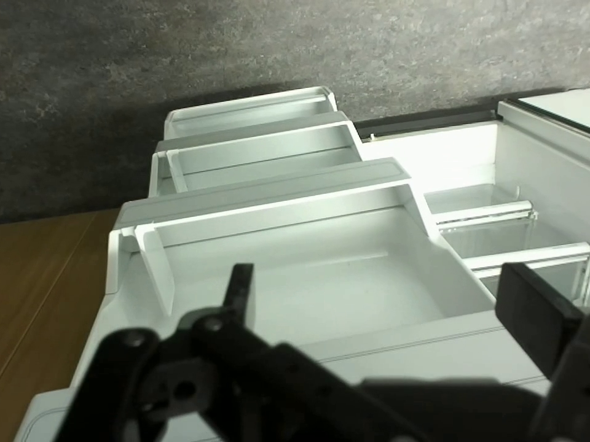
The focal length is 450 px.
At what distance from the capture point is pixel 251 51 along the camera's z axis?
4.361 ft

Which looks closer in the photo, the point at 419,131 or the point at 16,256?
the point at 16,256

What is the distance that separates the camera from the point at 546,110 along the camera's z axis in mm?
1241

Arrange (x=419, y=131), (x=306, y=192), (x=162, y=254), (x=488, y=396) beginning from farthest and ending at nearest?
(x=419, y=131), (x=162, y=254), (x=306, y=192), (x=488, y=396)

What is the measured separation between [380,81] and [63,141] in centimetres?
99.7

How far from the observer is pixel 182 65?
1321 mm

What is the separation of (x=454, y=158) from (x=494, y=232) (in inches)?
10.67

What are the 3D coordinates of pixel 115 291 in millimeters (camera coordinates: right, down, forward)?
(-226, 90, 566)

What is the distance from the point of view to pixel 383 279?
2.097 ft

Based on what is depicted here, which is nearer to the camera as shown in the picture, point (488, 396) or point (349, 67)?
point (488, 396)

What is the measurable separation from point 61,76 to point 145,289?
965 mm

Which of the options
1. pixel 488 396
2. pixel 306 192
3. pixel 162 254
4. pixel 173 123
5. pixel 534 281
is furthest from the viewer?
pixel 173 123

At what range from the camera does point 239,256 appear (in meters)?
0.671

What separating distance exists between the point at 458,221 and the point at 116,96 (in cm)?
104.5

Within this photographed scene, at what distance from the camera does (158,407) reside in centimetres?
11.2

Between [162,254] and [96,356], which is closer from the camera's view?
[96,356]

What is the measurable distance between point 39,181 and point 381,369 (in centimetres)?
142.1

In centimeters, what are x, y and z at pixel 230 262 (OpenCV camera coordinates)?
(-9.6, 6.2, 67.4)

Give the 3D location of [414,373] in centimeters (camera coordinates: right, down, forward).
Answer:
(8.0, 10.2, 30.2)

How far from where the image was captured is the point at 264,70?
1.358 m

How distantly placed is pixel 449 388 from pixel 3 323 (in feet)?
3.492

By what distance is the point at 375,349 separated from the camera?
322 millimetres

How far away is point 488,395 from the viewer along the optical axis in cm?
9.3
